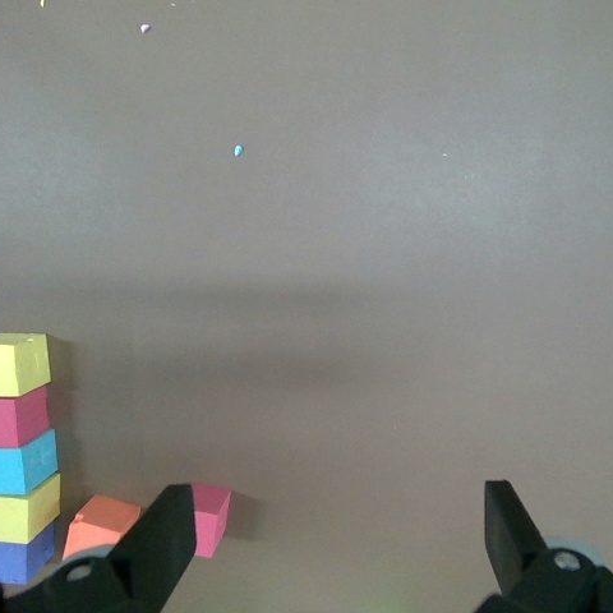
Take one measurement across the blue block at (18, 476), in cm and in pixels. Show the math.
Actual span ≈ 5.8 cm
Edges: (12, 449), (23, 495)
Span in the image = √((23 - 12)² + (495 - 449)²) = 47 px
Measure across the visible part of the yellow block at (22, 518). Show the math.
Actual span ≈ 5.8 cm
Edges: (16, 496), (29, 540)
Span in the image = √((29 - 16)² + (540 - 496)²) = 46 px
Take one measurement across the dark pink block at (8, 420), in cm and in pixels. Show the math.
Actual span ≈ 6.0 cm
Edges: (5, 398), (12, 448)
Span in the image = √((12 - 5)² + (448 - 398)²) = 50 px
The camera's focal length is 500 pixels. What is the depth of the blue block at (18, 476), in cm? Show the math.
Distance from the camera = focal length · actual span / span in the image = 500 · 5.8 / 47 = 61.7 cm
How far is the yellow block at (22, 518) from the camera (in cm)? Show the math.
Distance from the camera = focal length · actual span / span in the image = 500 · 5.8 / 46 = 63.0 cm
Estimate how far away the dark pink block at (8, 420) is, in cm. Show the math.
Distance from the camera = focal length · actual span / span in the image = 500 · 6.0 / 50 = 60.0 cm
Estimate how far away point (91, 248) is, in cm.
60.2
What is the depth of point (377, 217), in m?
0.595
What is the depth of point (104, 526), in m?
0.603
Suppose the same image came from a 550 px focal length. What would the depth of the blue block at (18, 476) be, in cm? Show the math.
Distance from the camera = focal length · actual span / span in the image = 550 · 5.8 / 47 = 67.9 cm
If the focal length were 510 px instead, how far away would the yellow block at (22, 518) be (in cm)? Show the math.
Distance from the camera = focal length · actual span / span in the image = 510 · 5.8 / 46 = 64.3 cm
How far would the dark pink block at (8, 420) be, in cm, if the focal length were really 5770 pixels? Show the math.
Distance from the camera = focal length · actual span / span in the image = 5770 · 6.0 / 50 = 692.4 cm
